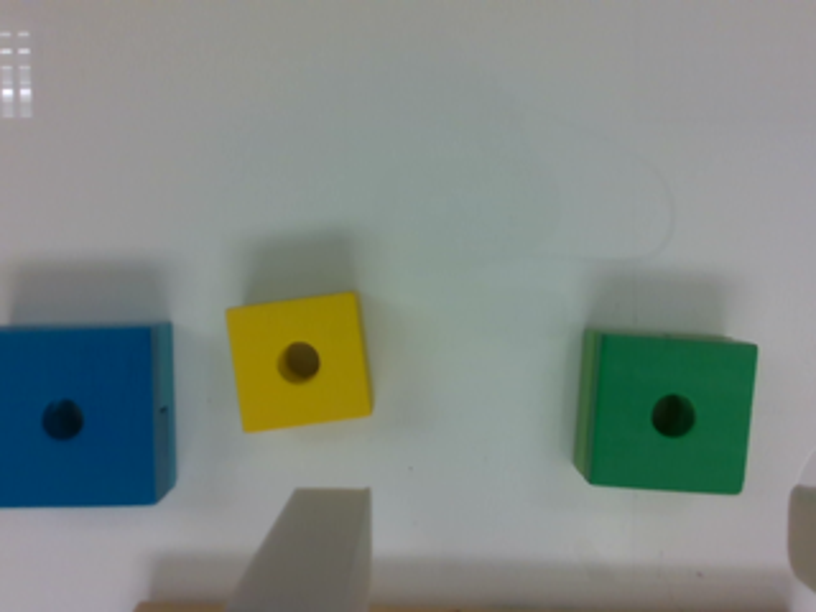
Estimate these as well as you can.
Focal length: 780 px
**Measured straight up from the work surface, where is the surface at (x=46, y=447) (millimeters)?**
about 32 millimeters

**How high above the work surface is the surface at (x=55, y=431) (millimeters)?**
about 27 millimeters

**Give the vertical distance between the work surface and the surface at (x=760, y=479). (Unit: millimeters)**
about 0 millimeters

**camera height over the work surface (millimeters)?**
about 317 millimeters

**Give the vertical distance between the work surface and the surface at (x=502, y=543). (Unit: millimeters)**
about 0 millimeters

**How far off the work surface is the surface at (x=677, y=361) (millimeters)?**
about 30 millimeters

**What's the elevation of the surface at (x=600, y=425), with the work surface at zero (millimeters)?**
about 31 millimeters

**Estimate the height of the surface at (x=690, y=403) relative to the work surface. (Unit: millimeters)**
about 30 millimeters

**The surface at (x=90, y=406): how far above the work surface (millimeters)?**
about 31 millimeters

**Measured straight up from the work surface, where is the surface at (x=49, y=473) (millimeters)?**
about 32 millimeters

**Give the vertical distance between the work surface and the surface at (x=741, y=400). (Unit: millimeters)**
about 31 millimeters

